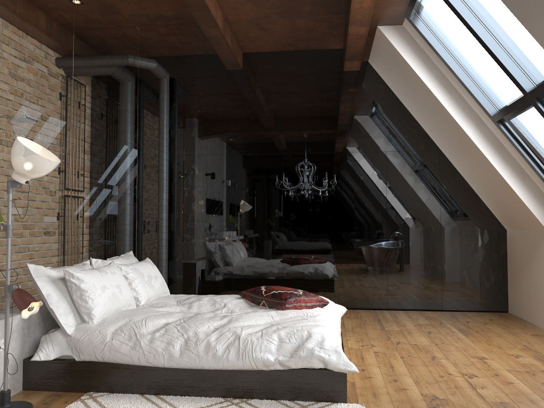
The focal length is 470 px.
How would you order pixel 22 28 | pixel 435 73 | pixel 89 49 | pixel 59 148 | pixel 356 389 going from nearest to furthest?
pixel 356 389 < pixel 22 28 < pixel 59 148 < pixel 89 49 < pixel 435 73

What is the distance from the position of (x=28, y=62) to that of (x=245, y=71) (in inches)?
127

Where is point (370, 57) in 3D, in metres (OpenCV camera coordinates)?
(1.23, -1.84, 5.90)

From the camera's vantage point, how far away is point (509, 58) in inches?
149

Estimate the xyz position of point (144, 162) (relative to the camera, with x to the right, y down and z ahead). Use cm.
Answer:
(-173, -56, 638)

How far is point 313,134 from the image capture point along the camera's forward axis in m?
6.13

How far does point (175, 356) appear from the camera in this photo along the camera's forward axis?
293cm

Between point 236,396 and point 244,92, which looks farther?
point 244,92

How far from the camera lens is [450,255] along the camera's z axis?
587 cm

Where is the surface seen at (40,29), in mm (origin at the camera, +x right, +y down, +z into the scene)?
(-1778, -1341, 3620)

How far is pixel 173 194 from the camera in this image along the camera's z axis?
6317 millimetres

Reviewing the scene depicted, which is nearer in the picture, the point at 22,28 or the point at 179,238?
the point at 22,28

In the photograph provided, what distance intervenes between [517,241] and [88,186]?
15.5 feet

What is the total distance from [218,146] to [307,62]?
1.61 meters

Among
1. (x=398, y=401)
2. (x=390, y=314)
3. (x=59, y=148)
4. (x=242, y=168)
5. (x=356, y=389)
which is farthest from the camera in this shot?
(x=242, y=168)

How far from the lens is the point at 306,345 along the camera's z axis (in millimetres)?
2871

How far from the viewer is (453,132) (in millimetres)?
5148

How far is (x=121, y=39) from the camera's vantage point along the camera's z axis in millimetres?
5063

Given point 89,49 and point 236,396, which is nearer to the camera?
point 236,396

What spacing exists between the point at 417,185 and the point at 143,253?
3691mm

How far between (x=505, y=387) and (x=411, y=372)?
2.00ft

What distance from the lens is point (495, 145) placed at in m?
4.82

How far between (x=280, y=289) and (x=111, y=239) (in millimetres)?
1924
